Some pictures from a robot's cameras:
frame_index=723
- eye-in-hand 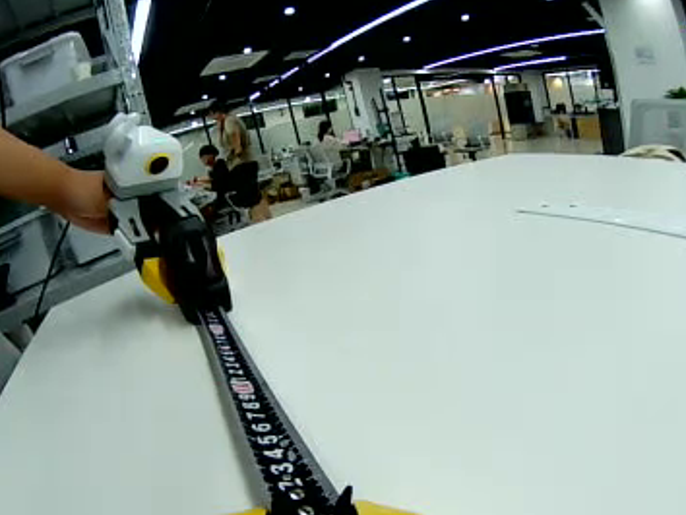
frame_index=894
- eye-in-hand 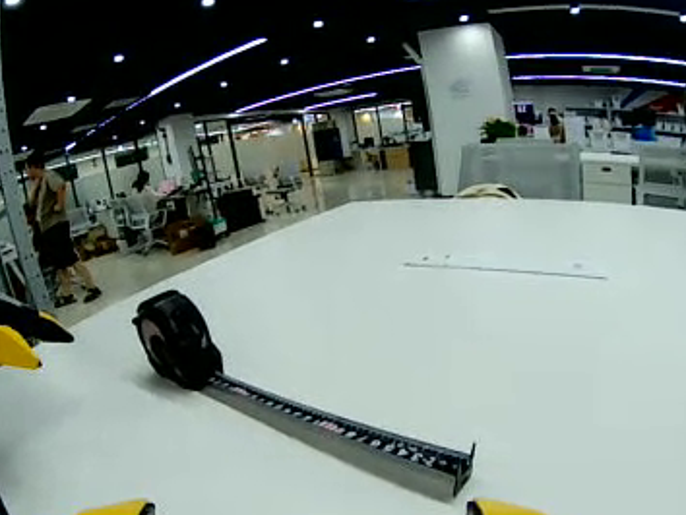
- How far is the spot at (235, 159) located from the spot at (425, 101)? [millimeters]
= 2802
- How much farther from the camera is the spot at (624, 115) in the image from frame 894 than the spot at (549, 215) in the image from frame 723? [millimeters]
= 4526
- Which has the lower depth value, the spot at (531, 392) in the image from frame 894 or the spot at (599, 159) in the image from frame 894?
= spot at (531, 392) in the image from frame 894
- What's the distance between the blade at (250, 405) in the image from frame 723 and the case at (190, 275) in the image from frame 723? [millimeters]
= 178
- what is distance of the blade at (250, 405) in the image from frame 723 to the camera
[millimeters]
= 176
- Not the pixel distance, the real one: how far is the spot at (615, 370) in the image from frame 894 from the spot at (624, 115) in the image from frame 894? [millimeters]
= 6657
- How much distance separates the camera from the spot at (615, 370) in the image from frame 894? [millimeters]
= 277
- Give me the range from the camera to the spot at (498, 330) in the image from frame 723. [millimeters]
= 215
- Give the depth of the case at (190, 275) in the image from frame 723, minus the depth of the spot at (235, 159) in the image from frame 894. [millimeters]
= -5128
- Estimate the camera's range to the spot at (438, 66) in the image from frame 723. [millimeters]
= 5678
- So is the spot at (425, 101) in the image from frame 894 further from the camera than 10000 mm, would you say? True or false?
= false
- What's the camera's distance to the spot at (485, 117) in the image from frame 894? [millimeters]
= 4952
